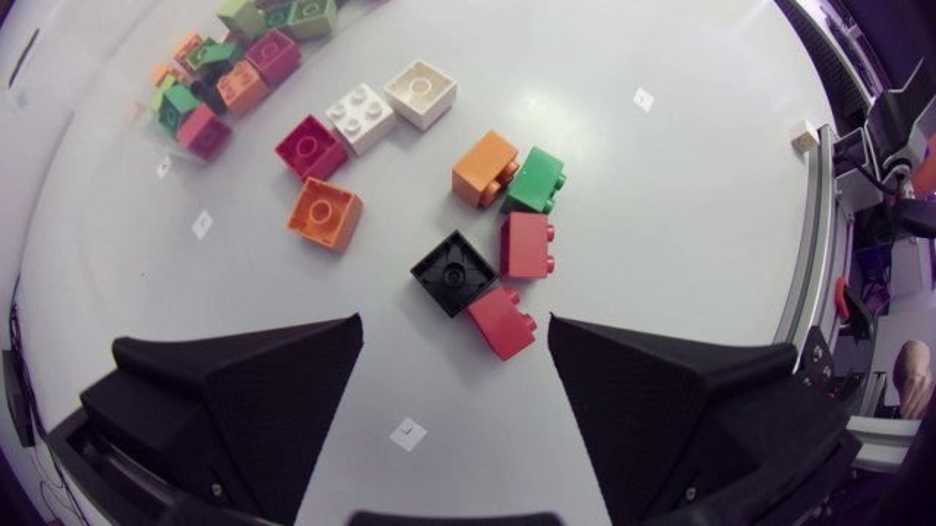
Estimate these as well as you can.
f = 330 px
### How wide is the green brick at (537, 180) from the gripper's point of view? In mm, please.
From the image, the width of the green brick at (537, 180) is estimated at 22 mm.

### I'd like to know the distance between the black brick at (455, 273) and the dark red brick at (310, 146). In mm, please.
A straight line from the black brick at (455, 273) to the dark red brick at (310, 146) would be 116 mm long.

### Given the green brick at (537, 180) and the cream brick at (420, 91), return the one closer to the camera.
Of the green brick at (537, 180) and the cream brick at (420, 91), the camera is closer to the green brick.

